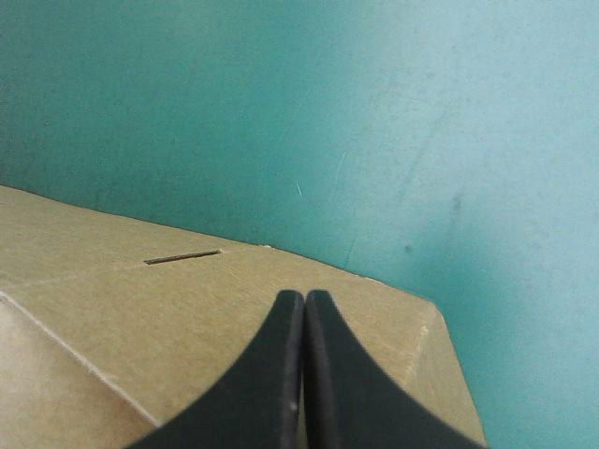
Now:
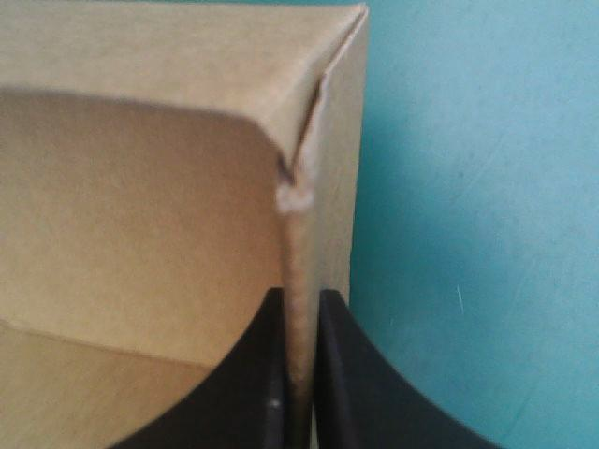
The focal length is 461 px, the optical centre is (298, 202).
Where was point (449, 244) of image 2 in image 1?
[288, 160]
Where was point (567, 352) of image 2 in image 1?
[367, 221]
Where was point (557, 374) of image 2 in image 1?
[363, 238]
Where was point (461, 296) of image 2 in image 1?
[298, 195]
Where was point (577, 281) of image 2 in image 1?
[368, 171]
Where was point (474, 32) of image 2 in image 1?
[290, 17]
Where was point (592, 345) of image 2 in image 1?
[383, 213]
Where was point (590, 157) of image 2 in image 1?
[366, 87]
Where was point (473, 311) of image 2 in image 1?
[306, 205]
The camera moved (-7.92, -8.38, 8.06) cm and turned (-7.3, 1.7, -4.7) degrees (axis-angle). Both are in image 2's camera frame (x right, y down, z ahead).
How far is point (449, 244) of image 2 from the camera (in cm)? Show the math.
In image 1: (288, 160)
Lens distortion: small
Corrected for the turn = (288, 160) rotated by (7.3, -1.7, 4.7) degrees = (280, 98)
Shift in x = 280 − 449 = -169 px
Pixels from centre = 280 − 298 = -18 px
Depth = (focal length × move right − pixels from centre × move ahead) / shift = (461 × (-7.92) − (-18) × 8.06) / (-169) = (-3651.12 − (-145.08)) / (-169) = -3506.04 / (-169) = 20.7 cm
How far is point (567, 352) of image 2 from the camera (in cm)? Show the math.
In image 1: (367, 221)
Lens distortion: small
Corrected for the turn = (367, 221) rotated by (7.3, -1.7, 4.7) degrees = (354, 167)
Shift in x = 354 − 567 = -213 px
Pixels from centre = 354 − 298 = 56 px
Depth = (focal length × move right − pixels from centre × move ahead) / shift = (461 × (-7.92) − 56 × 8.06) / (-213) = (-3651.12 − 451.36) / (-213) = -4102.48 / (-213) = 19.3 cm
